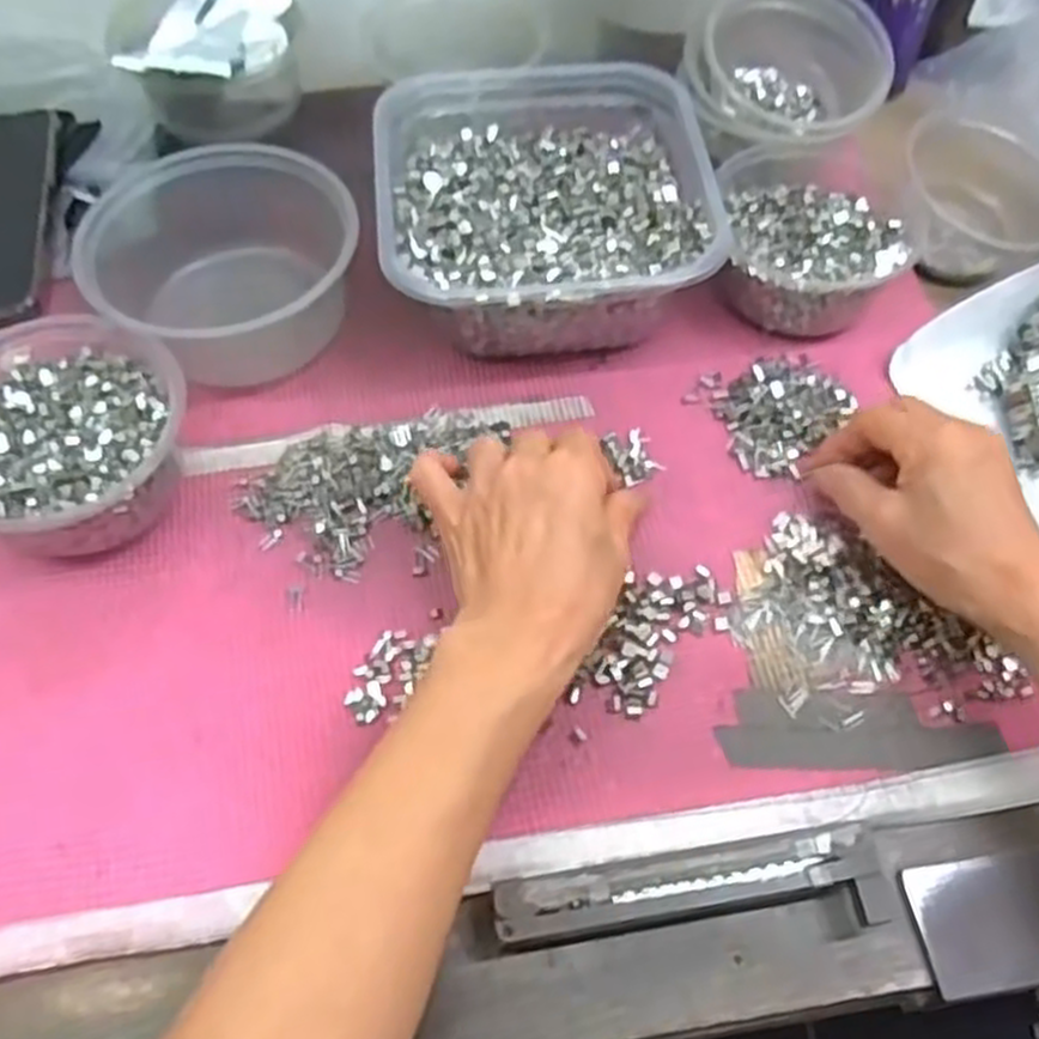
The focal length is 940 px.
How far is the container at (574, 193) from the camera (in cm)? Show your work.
Opposite edges: (375, 218), (729, 220)
Real size ≈ 19.7 cm
Size in pixels = sqrt((729 - 375)^2 + (220 - 218)^2) = 354 px
Distance = focal length * real size / size in pixels = 940 * 19.7 / 354 = 52.3 cm
